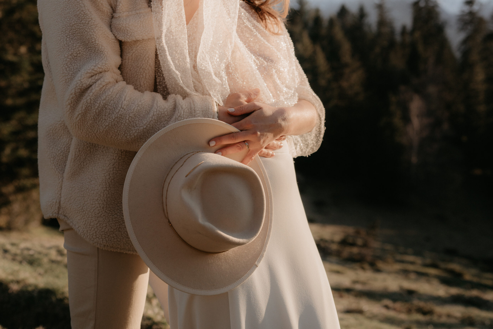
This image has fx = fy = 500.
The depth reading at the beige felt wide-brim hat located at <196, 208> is 0.97 m.
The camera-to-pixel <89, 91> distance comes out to 0.99 m.
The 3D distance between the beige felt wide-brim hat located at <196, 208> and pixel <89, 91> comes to 0.31 m.
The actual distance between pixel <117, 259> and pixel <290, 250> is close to 0.40 m.
